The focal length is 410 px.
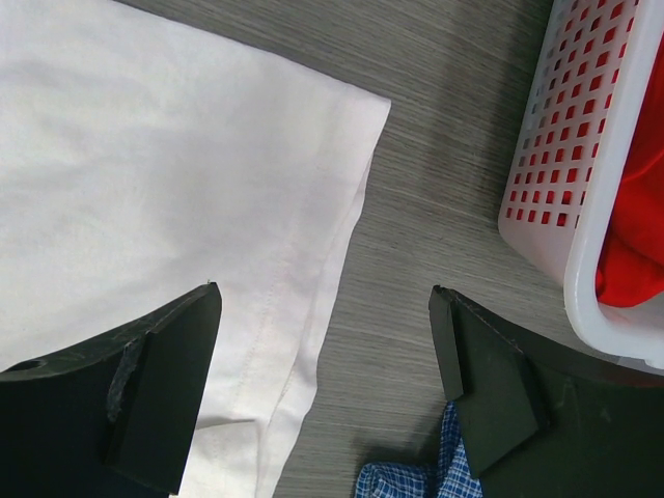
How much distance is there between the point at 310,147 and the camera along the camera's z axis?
228 mm

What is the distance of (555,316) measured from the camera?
11.82 inches

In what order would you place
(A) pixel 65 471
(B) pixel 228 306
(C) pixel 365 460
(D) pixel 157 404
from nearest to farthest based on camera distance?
(A) pixel 65 471 < (D) pixel 157 404 < (B) pixel 228 306 < (C) pixel 365 460

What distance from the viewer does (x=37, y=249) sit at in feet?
0.654

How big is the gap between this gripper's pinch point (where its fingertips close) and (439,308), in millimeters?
41

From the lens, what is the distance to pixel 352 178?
0.747 ft

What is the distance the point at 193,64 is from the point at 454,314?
17.3cm

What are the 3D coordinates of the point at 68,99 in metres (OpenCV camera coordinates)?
(-0.125, -0.071, 0.190)

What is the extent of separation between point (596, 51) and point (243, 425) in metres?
0.269

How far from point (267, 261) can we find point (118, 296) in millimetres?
80

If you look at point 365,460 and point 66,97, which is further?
point 365,460

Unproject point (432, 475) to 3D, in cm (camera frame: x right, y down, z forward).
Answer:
(6.6, 15.3, 27.2)

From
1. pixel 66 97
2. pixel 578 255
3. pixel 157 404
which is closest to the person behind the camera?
pixel 157 404

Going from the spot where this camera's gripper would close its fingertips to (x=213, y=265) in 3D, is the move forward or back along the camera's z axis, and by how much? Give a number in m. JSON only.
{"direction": "forward", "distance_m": 0.075}

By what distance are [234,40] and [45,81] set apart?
3.54 inches

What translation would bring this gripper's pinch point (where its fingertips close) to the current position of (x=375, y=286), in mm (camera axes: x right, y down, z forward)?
(29, 6, 105)

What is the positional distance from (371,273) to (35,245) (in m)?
0.180

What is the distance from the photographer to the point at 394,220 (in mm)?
250

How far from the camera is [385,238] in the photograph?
9.86 inches

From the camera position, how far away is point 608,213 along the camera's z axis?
0.521 feet

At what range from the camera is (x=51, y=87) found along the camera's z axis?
7.35 inches

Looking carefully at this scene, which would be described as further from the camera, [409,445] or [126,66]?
[409,445]

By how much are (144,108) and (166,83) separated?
0.65 inches

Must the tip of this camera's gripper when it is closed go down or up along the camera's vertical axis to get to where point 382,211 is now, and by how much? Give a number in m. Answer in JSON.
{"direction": "up", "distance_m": 0.041}

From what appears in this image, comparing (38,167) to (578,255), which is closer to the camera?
(578,255)

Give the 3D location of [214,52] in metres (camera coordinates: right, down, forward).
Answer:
(-0.060, -0.098, 0.202)

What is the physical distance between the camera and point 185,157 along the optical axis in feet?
0.690
